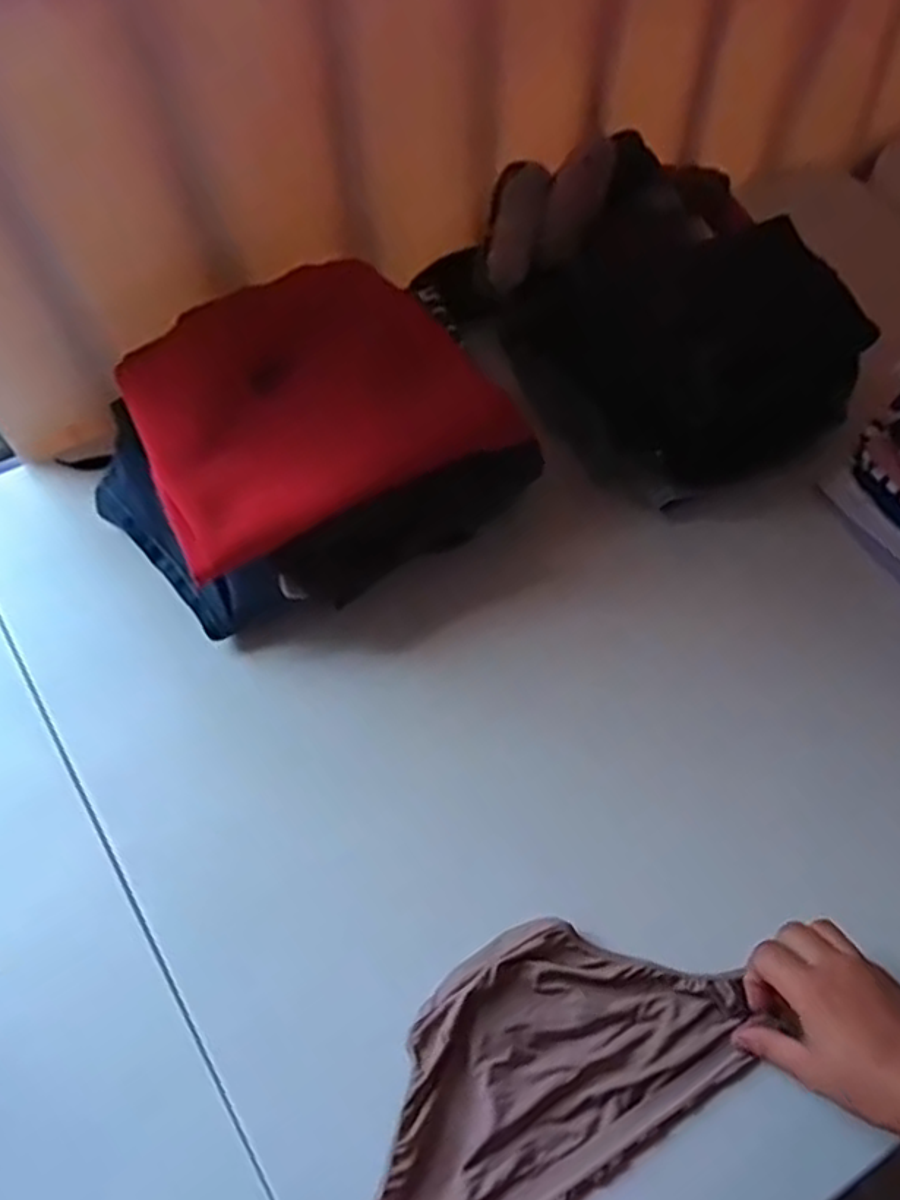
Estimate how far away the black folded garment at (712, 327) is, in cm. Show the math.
Edge pixels: (565, 446), (817, 255)
True size ~ 25.0 cm
Apparent size = sqrt((817 - 565)**2 + (446 - 255)**2) = 316 px
Focal length ~ 870 px
Depth = focal length * true size / apparent size = 870 * 25.0 / 316 = 68.8 cm
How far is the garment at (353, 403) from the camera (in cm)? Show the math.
Edge pixels: (175, 539), (507, 392)
True size ~ 25.6 cm
Apparent size = sqrt((507 - 175)**2 + (539 - 392)**2) = 363 px
Depth = focal length * true size / apparent size = 870 * 25.6 / 363 = 61.4 cm
